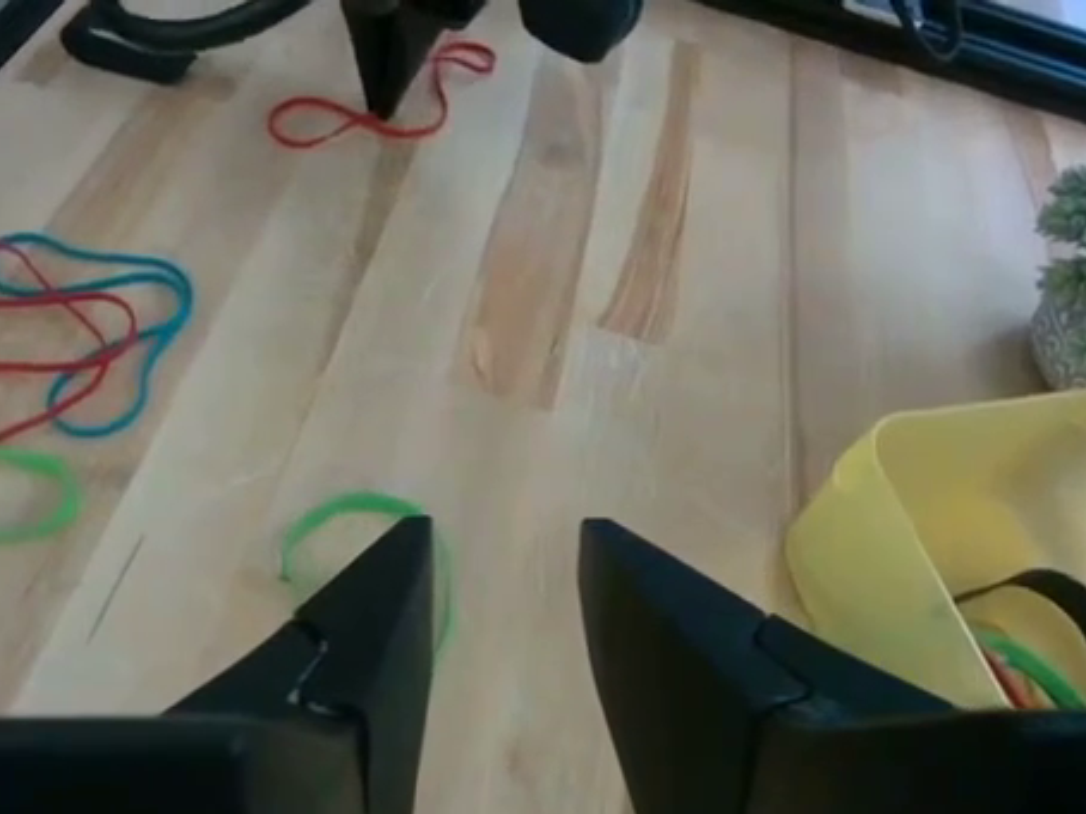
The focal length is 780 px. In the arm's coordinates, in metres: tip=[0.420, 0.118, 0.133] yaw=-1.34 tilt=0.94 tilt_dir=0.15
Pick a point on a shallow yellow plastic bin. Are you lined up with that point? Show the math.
Shallow yellow plastic bin: pixel (993, 489)
Spot straight below the gripper: (427, 754)
Error right in the picture ~ 0.221 m
Error up in the picture ~ 0.102 m
Picture right, in the arm's axes = (cos(yaw), sin(yaw)) = (cos(-1.34), sin(-1.34)) = (0.229, -0.973)
Picture up, in the arm's axes = (-sin(yaw), cos(yaw)) = (0.973, 0.229)
Move = error right * picture right + error up * picture up = 0.221 * (0.229, -0.973) + 0.102 * (0.973, 0.229) = (0.150, -0.192) m
Target = tip + move = (0.420, 0.118) + (0.150, -0.192) = (0.570, -0.074) m
Length of the move = sqrt(0.150**2 + (-0.192)**2) = 0.244 m
Lined up (within 0.02 m)? 0.244 >= 0.02, so no
